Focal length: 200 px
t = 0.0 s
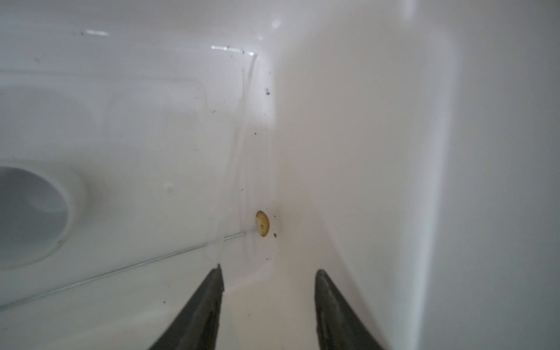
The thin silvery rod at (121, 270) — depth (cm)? 13.6 centimetres
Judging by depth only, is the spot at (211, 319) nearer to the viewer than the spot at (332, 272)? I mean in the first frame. yes
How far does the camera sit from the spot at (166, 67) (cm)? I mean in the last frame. 12.5 centimetres
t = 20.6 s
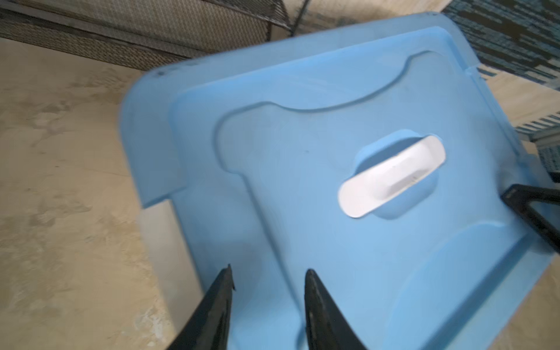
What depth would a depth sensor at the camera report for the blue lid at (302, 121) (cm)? 13.8 centimetres
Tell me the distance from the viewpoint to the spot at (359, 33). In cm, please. 16.5 centimetres
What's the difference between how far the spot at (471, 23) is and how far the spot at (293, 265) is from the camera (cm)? 17.3 centimetres
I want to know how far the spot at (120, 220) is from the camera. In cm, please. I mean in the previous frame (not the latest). 13.1 centimetres
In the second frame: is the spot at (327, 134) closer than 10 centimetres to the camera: no
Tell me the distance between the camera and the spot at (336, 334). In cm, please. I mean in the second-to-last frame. 6.5 centimetres
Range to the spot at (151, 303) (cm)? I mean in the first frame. 15.0 centimetres
